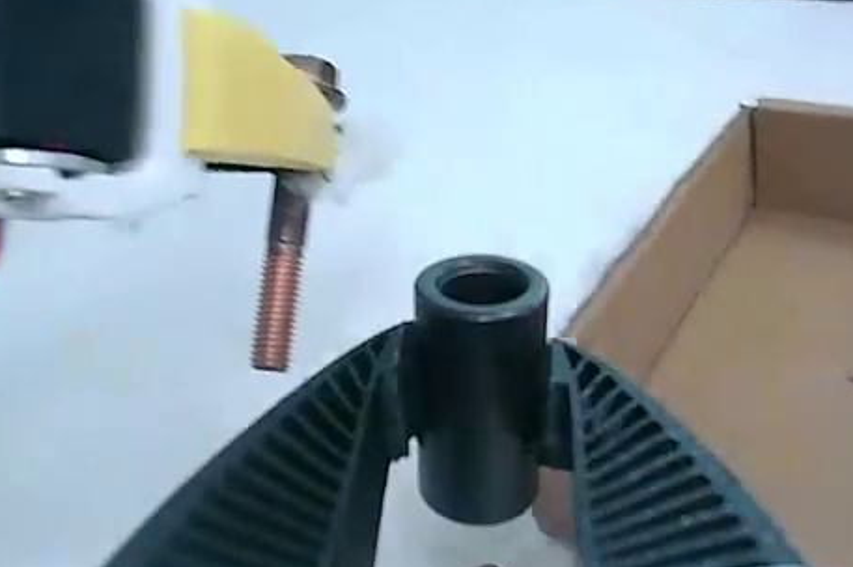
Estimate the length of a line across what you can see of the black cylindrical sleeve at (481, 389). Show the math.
Real span ≈ 4.0 cm
Edge pixels: (481, 256), (481, 523)
Span in the image = 523 - 256 = 267 px
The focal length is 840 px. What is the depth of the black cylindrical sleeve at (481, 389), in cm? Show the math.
Depth = focal length × real span / span in the image = 840 × 4.0 / 267 = 12.6 cm
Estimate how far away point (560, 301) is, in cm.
28.3
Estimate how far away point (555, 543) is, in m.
0.216
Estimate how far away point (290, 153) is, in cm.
16.5
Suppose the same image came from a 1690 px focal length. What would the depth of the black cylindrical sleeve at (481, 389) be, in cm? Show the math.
Depth = focal length × real span / span in the image = 1690 × 4.0 / 267 = 25.3 cm
